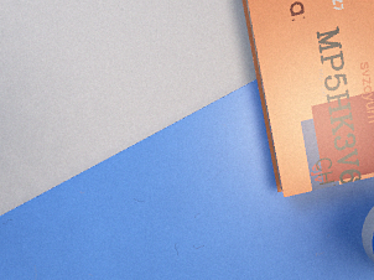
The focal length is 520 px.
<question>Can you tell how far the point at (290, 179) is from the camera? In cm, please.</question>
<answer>29.8 centimeters from the camera.</answer>
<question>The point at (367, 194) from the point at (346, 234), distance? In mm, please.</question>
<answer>Around 28 millimeters, point to point.</answer>
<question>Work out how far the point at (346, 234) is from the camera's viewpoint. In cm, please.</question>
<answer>Roughly 32.0 centimeters.</answer>
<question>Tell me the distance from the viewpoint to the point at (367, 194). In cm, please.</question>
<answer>Maybe 31.8 centimeters.</answer>
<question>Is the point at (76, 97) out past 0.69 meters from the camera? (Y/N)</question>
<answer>N.</answer>
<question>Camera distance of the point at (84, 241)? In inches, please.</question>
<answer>It's about 12.1 inches away.</answer>
